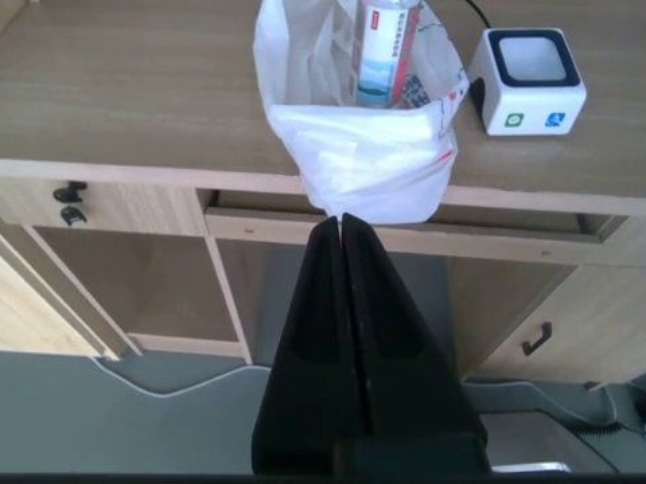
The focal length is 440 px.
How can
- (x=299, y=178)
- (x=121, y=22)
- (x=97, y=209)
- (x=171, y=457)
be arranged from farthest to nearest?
(x=171, y=457) > (x=121, y=22) > (x=97, y=209) > (x=299, y=178)

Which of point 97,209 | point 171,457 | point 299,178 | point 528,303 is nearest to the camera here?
point 299,178

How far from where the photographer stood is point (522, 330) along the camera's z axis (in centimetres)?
73.4

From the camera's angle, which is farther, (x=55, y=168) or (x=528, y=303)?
(x=528, y=303)

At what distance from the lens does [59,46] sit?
547mm

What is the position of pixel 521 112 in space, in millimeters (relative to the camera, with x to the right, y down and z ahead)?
(199, -131, 458)

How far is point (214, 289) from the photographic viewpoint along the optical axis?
0.99 metres

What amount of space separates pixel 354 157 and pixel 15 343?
2.874ft

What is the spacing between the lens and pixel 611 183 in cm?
46.7

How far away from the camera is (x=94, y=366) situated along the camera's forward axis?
3.206 feet

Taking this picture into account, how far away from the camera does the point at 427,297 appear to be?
44.21 inches

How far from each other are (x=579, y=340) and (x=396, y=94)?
1.899 ft

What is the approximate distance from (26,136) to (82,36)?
0.19 m

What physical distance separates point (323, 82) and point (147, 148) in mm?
210

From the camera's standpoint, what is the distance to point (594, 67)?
0.57 metres

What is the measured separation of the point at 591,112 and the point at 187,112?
46.3cm

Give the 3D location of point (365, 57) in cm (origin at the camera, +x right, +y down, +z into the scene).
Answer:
(3.6, -16.2, 39.0)

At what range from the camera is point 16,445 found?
0.87m

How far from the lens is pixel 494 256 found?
1.796 feet

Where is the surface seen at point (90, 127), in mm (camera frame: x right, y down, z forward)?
(-255, -126, 466)

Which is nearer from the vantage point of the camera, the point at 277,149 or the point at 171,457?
the point at 277,149

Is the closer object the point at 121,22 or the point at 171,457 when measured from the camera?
the point at 121,22

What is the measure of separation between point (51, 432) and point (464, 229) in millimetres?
928
